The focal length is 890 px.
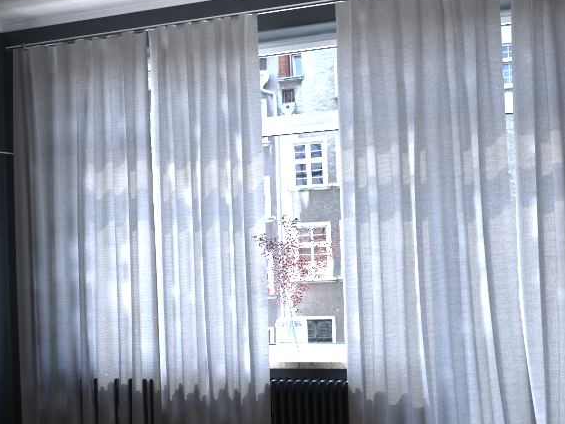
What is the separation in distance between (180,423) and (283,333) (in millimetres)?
784

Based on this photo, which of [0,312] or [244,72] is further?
[0,312]

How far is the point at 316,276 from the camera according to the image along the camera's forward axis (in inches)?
204

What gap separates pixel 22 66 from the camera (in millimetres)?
5397

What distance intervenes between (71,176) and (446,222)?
7.36 ft

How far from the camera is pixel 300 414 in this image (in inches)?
189

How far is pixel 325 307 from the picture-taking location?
16.9ft

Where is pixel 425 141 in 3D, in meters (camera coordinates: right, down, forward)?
(0.73, -0.36, 4.63)

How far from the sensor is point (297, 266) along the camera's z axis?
493 cm

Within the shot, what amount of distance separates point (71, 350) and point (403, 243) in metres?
2.07

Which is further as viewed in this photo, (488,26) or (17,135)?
(17,135)

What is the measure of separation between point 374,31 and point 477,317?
1.57 meters

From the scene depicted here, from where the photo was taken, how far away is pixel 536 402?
4417 millimetres

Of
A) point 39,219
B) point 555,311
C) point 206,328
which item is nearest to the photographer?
point 555,311

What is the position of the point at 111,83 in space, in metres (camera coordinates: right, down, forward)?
(-1.01, -0.76, 5.22)

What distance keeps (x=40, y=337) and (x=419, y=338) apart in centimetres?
230

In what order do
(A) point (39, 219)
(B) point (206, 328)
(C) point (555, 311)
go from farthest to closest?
1. (A) point (39, 219)
2. (B) point (206, 328)
3. (C) point (555, 311)

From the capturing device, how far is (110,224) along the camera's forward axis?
17.1ft

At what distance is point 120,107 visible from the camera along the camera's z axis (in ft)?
17.1

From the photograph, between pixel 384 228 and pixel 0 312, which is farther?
pixel 0 312

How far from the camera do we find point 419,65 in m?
4.64

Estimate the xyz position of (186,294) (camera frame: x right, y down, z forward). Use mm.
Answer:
(-542, 466, 4972)

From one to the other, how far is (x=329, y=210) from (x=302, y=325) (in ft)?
2.28
